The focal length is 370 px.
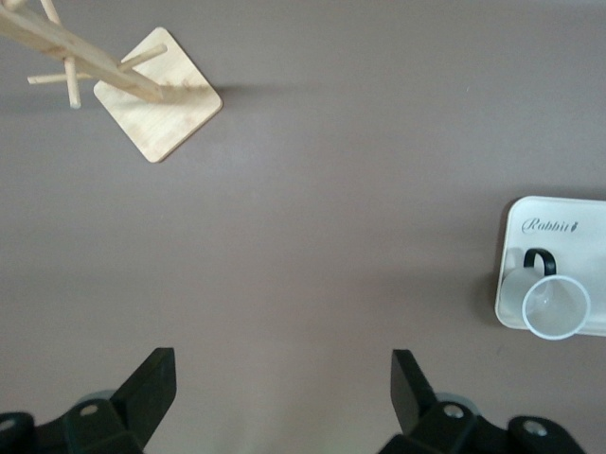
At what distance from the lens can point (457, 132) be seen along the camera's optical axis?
586mm

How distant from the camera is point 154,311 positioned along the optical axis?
652mm

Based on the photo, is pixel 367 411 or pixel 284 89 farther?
pixel 367 411

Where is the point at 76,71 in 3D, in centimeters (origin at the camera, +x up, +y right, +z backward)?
(18.4, -26.4, -41.8)

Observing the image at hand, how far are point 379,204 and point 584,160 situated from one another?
0.332m

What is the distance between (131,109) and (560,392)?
874 millimetres

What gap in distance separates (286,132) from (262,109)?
5.4 cm

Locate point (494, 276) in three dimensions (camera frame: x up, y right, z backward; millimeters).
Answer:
(-76, 316, -611)

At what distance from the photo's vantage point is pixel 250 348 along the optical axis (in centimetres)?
65.1

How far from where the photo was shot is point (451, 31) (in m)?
0.568

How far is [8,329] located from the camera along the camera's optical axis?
67.2 cm

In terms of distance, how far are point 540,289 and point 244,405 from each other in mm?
551

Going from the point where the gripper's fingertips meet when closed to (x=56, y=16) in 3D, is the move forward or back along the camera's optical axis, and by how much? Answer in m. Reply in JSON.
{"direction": "forward", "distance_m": 0.208}

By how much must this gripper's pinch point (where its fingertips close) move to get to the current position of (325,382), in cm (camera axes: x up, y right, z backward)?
(-20.8, 4.5, -48.7)

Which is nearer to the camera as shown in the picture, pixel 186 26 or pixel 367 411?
pixel 186 26

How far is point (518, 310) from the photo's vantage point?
21.57 inches

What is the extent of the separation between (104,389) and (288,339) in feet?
1.182

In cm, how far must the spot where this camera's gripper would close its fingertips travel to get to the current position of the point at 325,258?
46.1

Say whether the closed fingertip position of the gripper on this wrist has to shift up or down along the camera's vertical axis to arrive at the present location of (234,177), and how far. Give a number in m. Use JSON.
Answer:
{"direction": "up", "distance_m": 0.152}

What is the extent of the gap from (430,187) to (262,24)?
0.377 m

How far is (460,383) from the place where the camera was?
0.637 meters

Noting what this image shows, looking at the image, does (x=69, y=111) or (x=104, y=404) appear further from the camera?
(x=69, y=111)

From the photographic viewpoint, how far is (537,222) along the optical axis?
1.949 feet

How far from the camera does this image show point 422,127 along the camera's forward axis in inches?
23.16

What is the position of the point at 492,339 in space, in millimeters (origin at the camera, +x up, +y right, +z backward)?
(-185, 320, -624)
